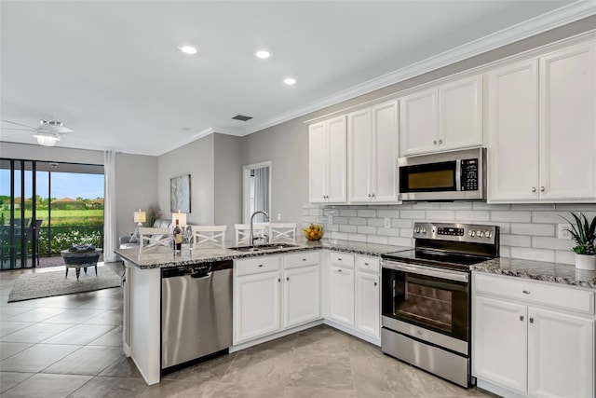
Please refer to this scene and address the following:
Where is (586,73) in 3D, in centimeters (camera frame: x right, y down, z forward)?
(187, -82, 209)

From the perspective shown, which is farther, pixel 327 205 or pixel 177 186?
pixel 177 186

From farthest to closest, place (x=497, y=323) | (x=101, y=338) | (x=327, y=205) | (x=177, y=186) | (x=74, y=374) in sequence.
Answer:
(x=177, y=186), (x=327, y=205), (x=101, y=338), (x=74, y=374), (x=497, y=323)

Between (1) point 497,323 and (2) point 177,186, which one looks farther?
(2) point 177,186

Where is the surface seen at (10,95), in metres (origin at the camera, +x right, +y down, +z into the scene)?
(-3.71, -1.33, 4.15)

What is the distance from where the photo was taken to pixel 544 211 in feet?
8.09

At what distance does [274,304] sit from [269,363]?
1.82 ft

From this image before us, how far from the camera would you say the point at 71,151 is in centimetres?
765

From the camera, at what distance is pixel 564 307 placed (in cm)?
196

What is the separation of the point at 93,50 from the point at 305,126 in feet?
8.75

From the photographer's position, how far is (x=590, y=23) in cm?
228

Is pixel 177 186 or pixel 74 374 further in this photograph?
pixel 177 186

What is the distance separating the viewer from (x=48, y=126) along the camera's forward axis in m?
5.22

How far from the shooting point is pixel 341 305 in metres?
3.43

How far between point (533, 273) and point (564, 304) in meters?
0.23

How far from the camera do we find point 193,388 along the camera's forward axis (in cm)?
245

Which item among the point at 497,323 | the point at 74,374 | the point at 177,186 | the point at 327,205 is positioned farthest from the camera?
the point at 177,186

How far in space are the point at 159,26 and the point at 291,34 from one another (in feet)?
3.48

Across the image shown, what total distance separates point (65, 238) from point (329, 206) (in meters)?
6.93

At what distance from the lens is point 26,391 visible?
242 cm

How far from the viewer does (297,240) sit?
4270 millimetres

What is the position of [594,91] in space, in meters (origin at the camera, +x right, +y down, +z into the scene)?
(1.90, -0.69, 2.06)

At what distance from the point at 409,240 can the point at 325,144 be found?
1.48m
